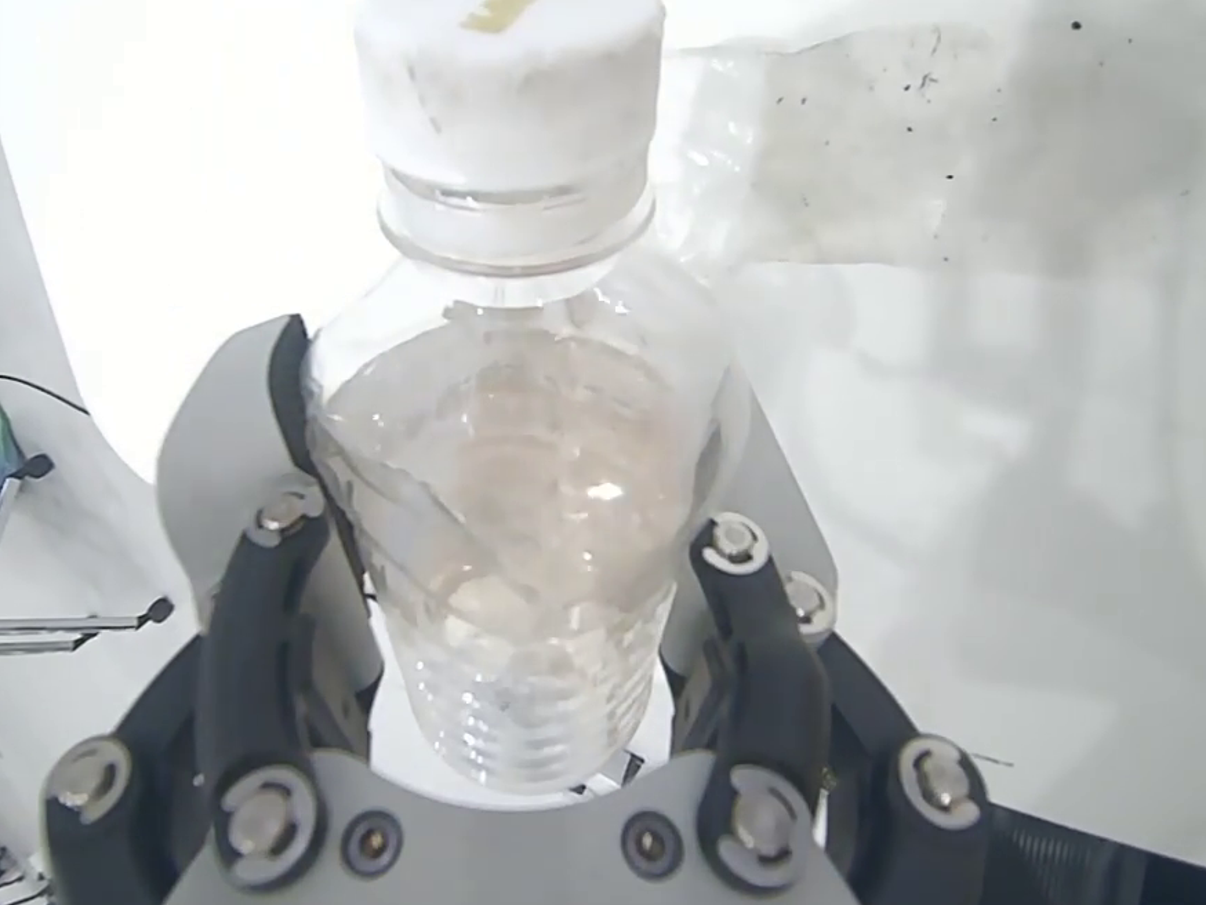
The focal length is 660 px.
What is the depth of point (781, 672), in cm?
7.5
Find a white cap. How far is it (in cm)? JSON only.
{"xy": [509, 82], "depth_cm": 7.1}
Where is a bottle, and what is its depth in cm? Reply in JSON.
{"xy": [527, 415], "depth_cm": 8.8}
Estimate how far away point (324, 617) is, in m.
0.09
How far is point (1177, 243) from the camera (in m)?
0.12
